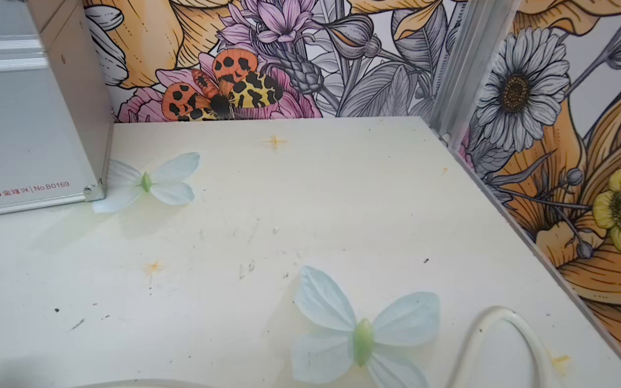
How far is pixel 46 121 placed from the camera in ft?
0.79

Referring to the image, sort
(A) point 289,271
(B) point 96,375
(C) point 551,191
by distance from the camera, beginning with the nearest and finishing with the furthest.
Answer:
(B) point 96,375
(A) point 289,271
(C) point 551,191

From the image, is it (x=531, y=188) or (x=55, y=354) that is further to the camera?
(x=531, y=188)

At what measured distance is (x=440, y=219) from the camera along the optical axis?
1.038 feet

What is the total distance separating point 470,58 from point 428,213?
23.8 cm

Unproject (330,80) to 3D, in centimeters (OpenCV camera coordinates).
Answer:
(2.5, -13.9, 45.1)

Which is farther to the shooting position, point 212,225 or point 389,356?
point 212,225

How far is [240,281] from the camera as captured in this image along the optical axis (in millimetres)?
242

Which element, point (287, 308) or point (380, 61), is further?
point (380, 61)

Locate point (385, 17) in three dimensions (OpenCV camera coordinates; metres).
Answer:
(0.089, -0.196, 0.419)

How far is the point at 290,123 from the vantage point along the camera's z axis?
42.2 cm

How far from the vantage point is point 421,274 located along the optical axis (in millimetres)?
264

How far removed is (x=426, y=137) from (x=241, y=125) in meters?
0.23

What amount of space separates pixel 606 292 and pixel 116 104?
0.55 meters

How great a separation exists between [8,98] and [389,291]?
302mm

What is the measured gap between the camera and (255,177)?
0.34 m

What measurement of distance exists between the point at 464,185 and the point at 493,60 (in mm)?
172

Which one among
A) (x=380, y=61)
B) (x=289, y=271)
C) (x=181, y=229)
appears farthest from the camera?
(x=380, y=61)

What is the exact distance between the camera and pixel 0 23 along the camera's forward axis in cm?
20.2

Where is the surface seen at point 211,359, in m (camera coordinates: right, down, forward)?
(-0.062, 0.096, 0.197)

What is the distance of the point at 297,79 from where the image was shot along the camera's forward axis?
1.444 feet

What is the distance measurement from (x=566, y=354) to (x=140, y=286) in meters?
0.30

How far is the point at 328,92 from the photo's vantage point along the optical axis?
0.46 m
